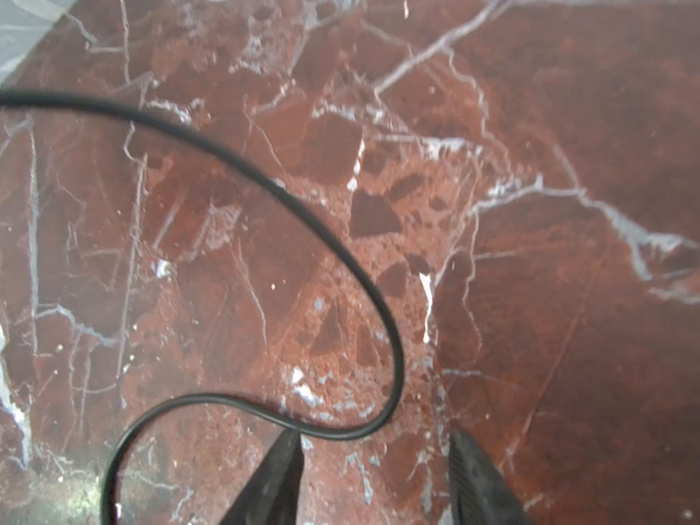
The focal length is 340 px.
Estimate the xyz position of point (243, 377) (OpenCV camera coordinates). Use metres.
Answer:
(-0.049, 0.050, 0.166)

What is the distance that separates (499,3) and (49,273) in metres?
0.323

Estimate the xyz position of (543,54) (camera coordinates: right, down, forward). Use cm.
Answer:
(9.4, -9.4, 15.7)

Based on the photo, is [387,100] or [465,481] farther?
[387,100]

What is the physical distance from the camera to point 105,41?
1.090 feet

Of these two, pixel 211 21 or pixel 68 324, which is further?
pixel 211 21

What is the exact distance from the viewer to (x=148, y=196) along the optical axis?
234mm

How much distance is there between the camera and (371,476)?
132 mm

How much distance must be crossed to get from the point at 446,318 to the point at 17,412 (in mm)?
251

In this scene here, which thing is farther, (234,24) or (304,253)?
(234,24)

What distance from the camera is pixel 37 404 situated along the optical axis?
21.1 cm

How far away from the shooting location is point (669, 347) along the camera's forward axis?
10.9cm

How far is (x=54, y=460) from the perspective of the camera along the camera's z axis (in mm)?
193

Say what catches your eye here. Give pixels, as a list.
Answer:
- thin black cable [264,179]

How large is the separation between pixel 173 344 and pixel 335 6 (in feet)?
0.721

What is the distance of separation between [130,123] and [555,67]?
0.288m

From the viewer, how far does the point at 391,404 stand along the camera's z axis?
0.136 meters

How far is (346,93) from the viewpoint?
197 mm
